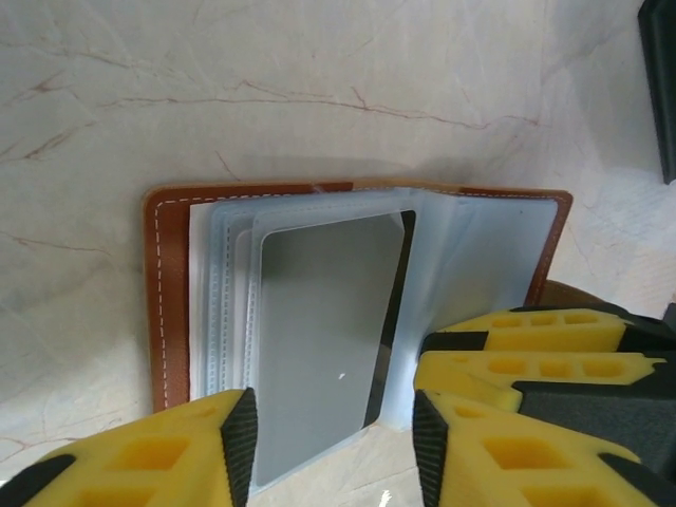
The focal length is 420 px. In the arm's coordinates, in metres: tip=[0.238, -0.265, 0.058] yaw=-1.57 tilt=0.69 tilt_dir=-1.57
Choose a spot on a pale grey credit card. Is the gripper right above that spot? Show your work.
Pale grey credit card: pixel (317, 338)
Going straight down, the gripper lands at: (268, 349)
Error right in the picture ≈ 0.016 m
Error up in the picture ≈ -0.003 m
Picture right, in the arm's axes = (cos(yaw), sin(yaw)) = (cos(-1.57), sin(-1.57)) = (0.001, -1.000)
Picture up, in the arm's axes = (-sin(yaw), cos(yaw)) = (1.000, 0.001)
Move = error right × picture right + error up × picture up = 0.016 × (0.001, -1.000) + (-0.003) × (1.000, 0.001) = (-0.003, -0.016) m
Target = tip + move = (0.238, -0.265) + (-0.003, -0.016) = (0.235, -0.281) m
Distance to move = √((-0.003)² + (-0.016)²) = 0.016 m
Lined up (within 0.02 m)? 0.016 < 0.02, so yes
